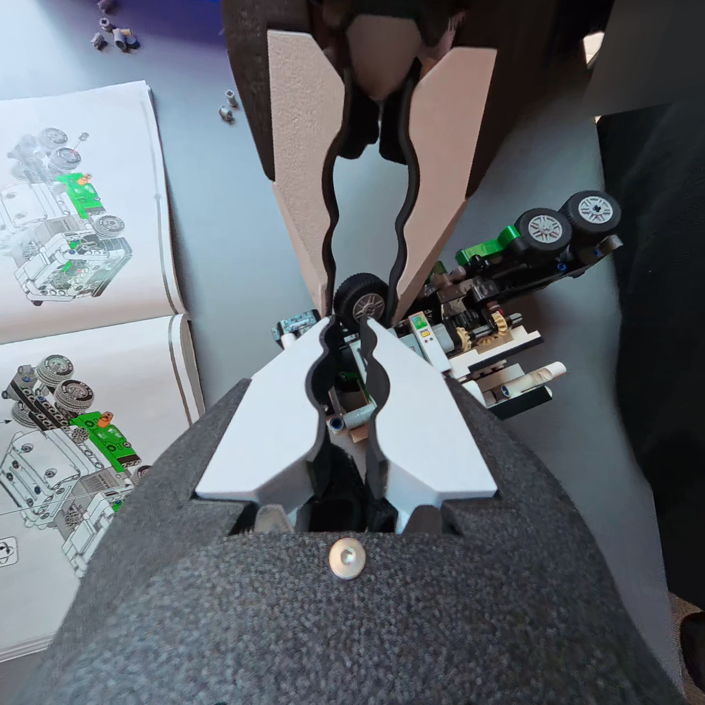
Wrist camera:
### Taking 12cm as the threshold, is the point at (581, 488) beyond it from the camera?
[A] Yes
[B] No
[A] Yes

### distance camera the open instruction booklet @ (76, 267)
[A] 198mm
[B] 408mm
[A] 198mm

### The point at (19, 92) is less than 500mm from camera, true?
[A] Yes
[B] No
[A] Yes

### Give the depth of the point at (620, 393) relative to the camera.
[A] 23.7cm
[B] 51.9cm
[A] 23.7cm

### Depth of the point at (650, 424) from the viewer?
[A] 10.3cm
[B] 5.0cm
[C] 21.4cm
[C] 21.4cm

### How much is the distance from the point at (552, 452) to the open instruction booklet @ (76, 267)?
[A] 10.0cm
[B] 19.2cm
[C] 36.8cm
[C] 36.8cm

